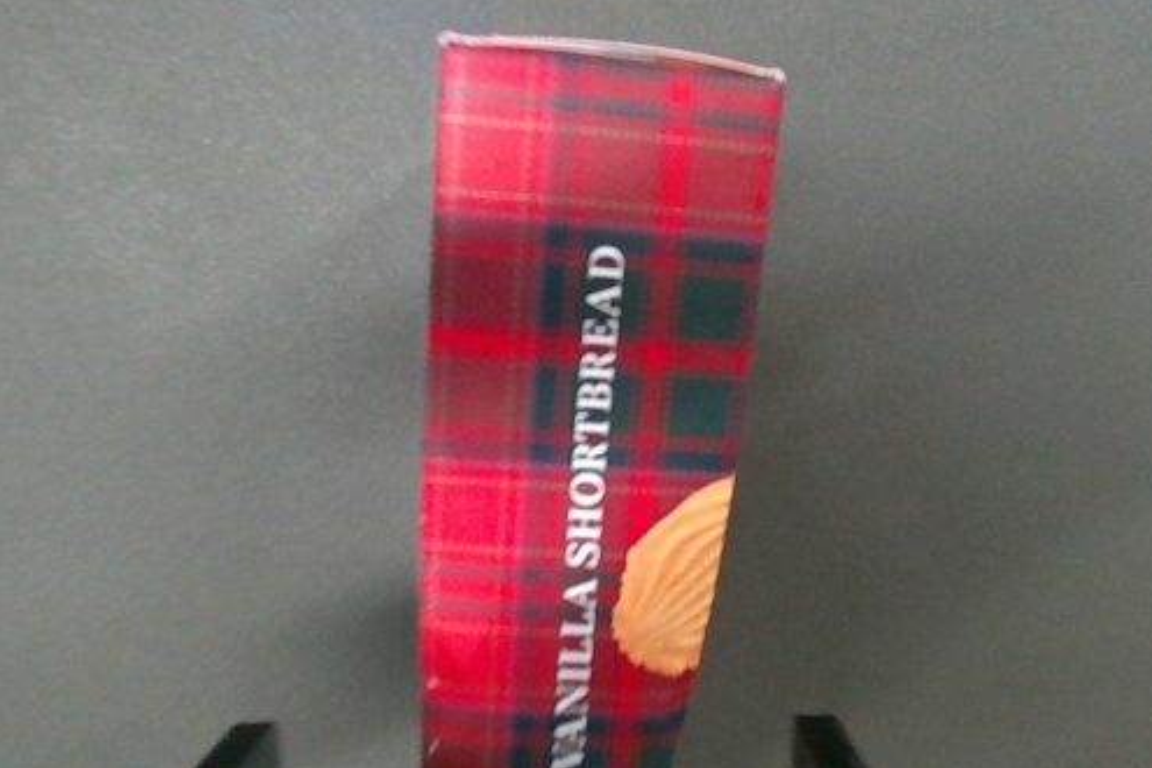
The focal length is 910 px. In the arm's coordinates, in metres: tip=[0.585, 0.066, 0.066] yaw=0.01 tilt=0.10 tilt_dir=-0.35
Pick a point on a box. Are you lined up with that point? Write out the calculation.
Box: at (592, 450)
Going straight down, the gripper lands at: (530, 727)
Error right in the image ≈ 0.008 m
Error up in the image ≈ 0.060 m
Image right, in the arm's axes = (cos(yaw), sin(yaw)) = (cos(0.01), sin(0.01)) = (1.000, 0.010)
Image up, in the arm's axes = (-sin(yaw), cos(yaw)) = (-0.010, 1.000)
Move = error right × image right + error up × image up = 0.008 × (1.000, 0.010) + 0.060 × (-0.010, 1.000) = (0.007, 0.060) m
Goal = tip + move = (0.585, 0.066) + (0.007, 0.060) = (0.592, 0.126) m
Distance to move = √(0.007² + 0.060²) = 0.060 m
Lined up (within 0.02 m)? 0.060 ≥ 0.02, so no
